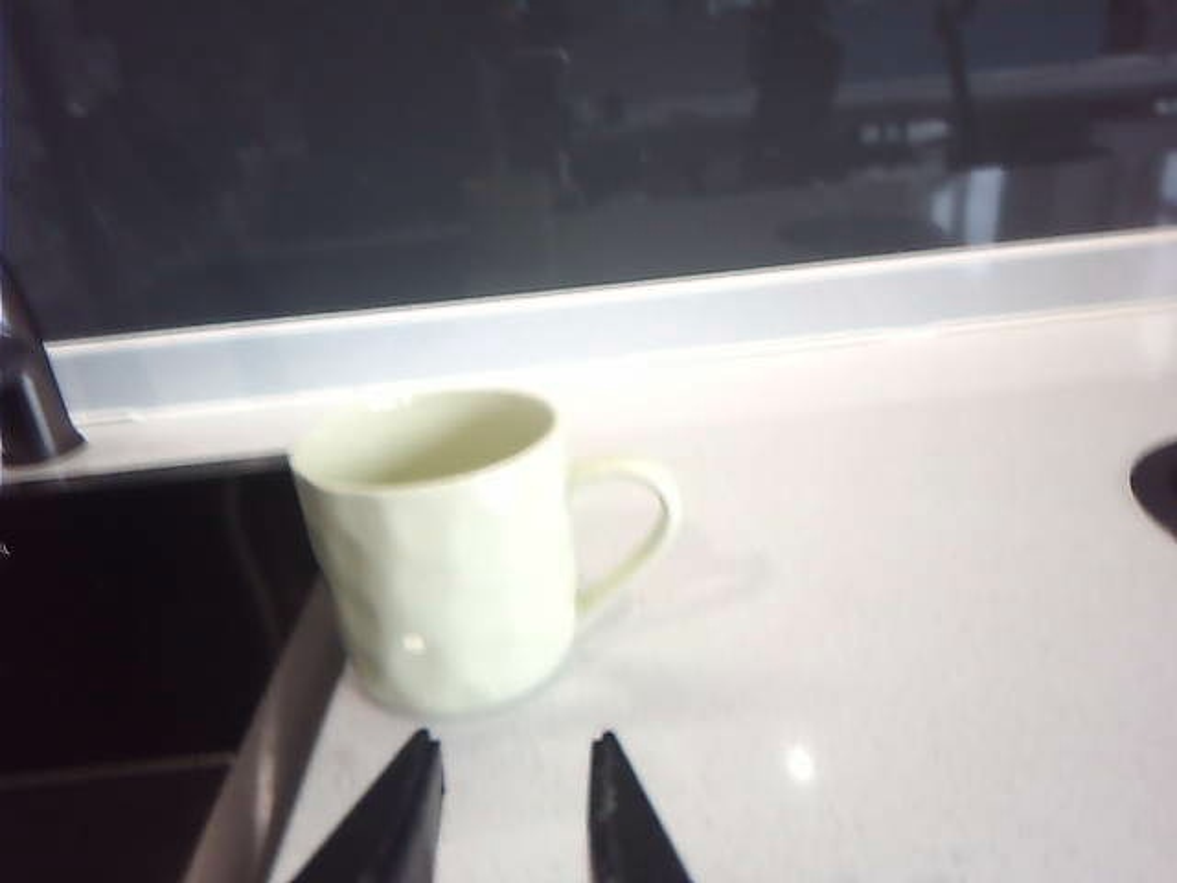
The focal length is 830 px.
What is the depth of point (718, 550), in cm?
36.6
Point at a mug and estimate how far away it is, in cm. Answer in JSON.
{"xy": [451, 549], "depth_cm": 25.6}
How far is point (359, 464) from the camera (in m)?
0.303
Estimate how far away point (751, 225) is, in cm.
60.5
